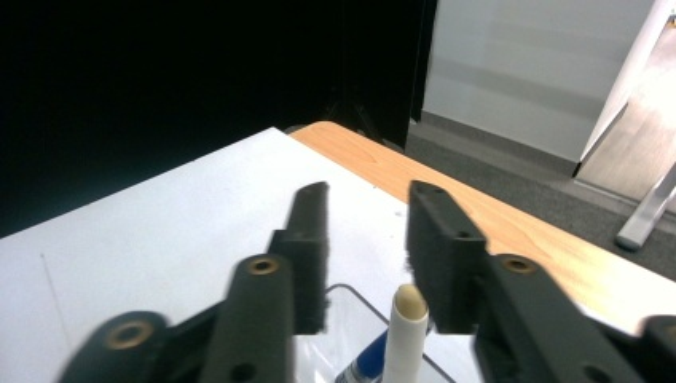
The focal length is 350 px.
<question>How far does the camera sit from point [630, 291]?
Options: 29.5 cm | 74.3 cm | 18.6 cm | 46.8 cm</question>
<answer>29.5 cm</answer>
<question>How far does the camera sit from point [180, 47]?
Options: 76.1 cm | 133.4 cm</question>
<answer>76.1 cm</answer>
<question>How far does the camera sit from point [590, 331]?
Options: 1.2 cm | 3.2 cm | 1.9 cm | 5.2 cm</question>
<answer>5.2 cm</answer>
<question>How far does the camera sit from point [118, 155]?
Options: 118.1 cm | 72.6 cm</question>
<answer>72.6 cm</answer>
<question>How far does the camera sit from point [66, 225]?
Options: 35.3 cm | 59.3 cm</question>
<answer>35.3 cm</answer>
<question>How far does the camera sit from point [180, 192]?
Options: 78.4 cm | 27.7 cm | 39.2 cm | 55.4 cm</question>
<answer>39.2 cm</answer>
